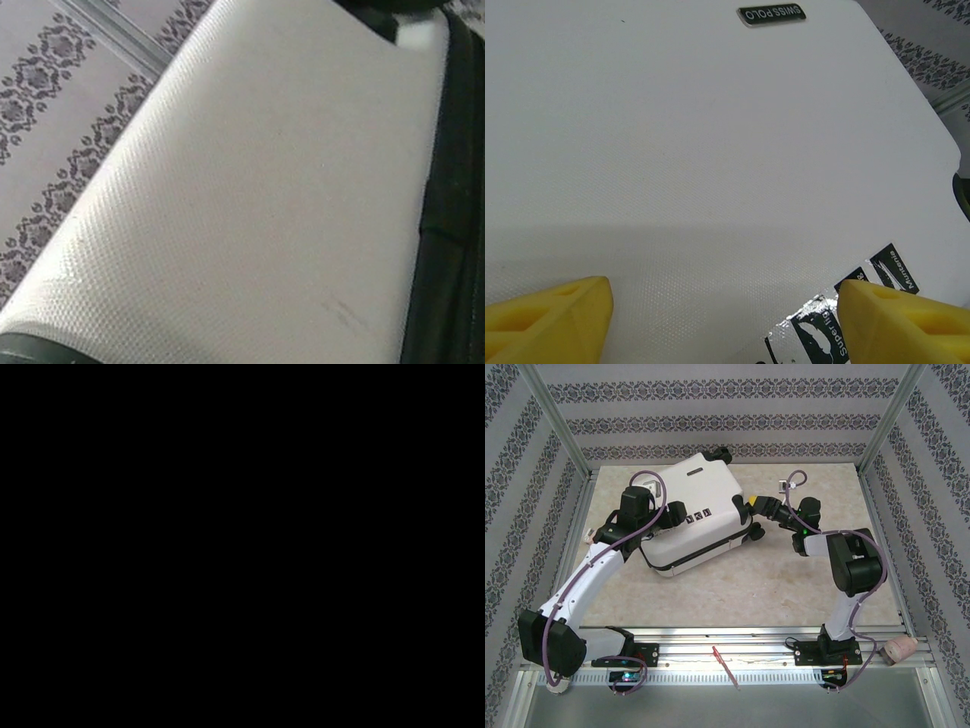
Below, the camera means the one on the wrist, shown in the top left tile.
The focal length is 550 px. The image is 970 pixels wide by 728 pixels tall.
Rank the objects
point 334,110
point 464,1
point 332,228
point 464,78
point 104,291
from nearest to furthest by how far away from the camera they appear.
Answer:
point 104,291 → point 332,228 → point 334,110 → point 464,78 → point 464,1

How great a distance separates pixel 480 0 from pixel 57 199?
56.3 cm

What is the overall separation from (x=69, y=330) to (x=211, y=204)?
4.7 cm

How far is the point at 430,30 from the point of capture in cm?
24.4

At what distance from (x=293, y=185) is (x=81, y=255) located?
63 millimetres

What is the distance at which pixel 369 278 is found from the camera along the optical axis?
151 mm

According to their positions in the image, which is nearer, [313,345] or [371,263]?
[313,345]

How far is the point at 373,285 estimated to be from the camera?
15.0 cm

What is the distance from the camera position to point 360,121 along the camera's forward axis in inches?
7.24

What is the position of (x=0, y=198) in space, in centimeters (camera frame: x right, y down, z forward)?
(-33.3, 2.1, 72.5)

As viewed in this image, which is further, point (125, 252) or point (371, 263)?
point (371, 263)

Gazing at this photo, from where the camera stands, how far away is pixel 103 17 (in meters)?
0.78

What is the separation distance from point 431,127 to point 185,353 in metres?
0.13

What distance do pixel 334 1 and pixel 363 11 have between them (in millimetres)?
19

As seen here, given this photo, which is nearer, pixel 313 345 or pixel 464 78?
pixel 313 345

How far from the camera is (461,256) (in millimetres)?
167

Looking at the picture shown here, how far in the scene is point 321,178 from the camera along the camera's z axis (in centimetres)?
16.1

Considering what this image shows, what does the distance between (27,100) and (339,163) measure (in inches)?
26.68

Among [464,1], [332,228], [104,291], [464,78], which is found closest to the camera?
[104,291]

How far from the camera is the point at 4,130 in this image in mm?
735

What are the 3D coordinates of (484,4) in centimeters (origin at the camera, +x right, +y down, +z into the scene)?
(18.5, -13.6, 45.1)

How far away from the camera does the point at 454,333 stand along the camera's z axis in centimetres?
14.9

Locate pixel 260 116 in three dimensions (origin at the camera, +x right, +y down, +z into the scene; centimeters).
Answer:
(0.5, -1.9, 16.1)
